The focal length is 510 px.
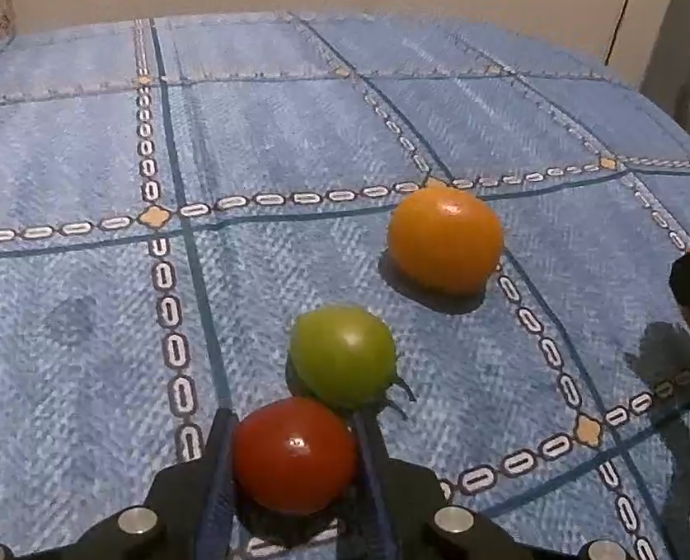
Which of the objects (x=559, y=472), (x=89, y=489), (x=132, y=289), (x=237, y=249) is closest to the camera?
(x=89, y=489)

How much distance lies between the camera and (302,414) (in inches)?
4.28

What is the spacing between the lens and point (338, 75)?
1.019 feet

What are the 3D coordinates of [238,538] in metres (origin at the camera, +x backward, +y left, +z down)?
(-0.112, 0.025, 0.064)

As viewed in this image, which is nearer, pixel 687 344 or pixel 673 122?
pixel 687 344

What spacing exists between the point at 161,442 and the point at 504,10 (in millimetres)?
1282

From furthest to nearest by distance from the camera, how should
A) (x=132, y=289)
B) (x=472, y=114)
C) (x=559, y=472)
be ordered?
(x=472, y=114) > (x=132, y=289) > (x=559, y=472)

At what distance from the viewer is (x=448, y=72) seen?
34.4 centimetres

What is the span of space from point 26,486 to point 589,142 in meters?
0.337

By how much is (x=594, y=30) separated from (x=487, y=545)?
4.896ft

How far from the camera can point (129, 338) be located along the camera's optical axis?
148 mm

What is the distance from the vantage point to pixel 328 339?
0.443 ft

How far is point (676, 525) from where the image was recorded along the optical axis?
0.426 ft

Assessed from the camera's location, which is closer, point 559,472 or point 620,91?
point 559,472

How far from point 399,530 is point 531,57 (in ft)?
1.439

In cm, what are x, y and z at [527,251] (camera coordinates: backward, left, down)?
(-21.2, -8.0, -1.3)

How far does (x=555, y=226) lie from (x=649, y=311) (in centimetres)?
6.1

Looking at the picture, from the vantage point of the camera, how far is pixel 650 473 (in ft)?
0.470

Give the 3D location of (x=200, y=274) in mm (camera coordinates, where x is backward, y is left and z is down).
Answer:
(-172, 50, -2)

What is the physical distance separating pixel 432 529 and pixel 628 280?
18.6cm

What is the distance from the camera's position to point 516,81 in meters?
0.347

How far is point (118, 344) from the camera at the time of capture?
14.5 cm

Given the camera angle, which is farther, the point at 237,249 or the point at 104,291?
the point at 237,249
